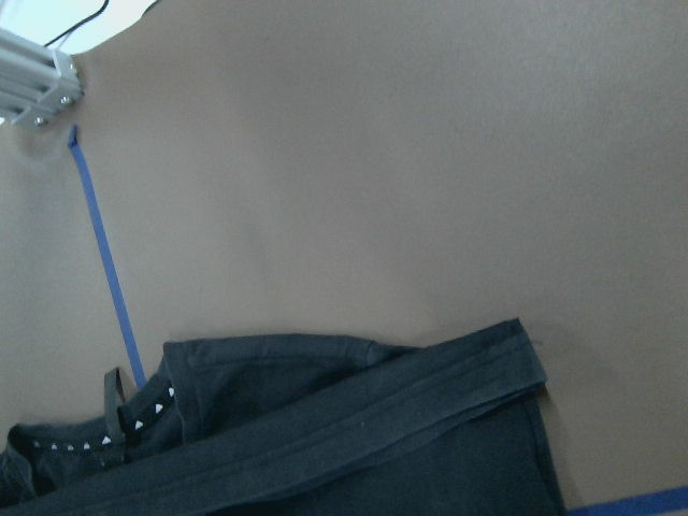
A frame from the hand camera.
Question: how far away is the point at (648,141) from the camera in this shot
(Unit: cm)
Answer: About 23.4 cm

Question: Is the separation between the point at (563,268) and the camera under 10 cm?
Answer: No

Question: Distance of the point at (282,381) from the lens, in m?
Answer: About 0.304 m

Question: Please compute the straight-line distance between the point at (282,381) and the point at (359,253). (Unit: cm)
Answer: About 9.2 cm

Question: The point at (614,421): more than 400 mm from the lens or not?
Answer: No

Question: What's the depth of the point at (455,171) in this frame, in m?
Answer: About 0.272 m

